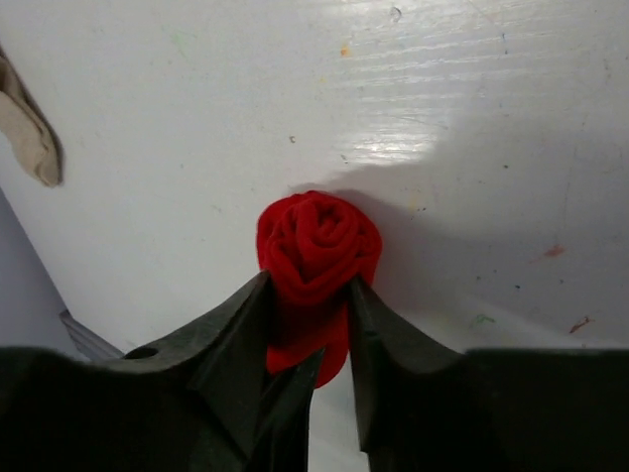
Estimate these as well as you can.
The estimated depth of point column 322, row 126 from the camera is 15.2 centimeters.
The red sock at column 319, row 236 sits 14.3 centimeters from the camera.
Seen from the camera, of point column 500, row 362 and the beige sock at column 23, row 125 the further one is the beige sock at column 23, row 125.
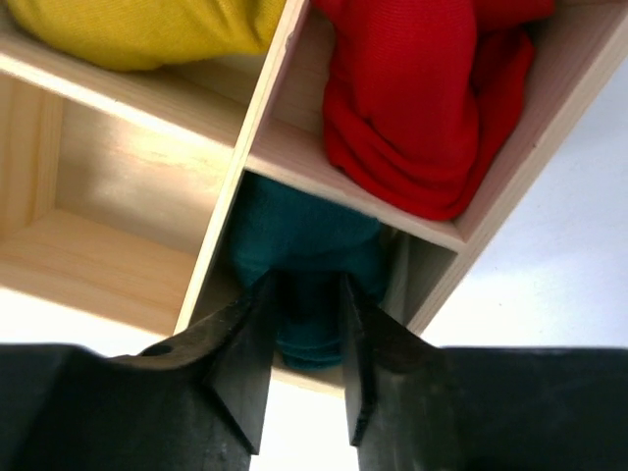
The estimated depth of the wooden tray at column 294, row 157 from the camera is 11.7 centimeters.
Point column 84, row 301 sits 13.5 centimeters from the camera.
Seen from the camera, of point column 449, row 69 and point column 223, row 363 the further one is point column 449, row 69.
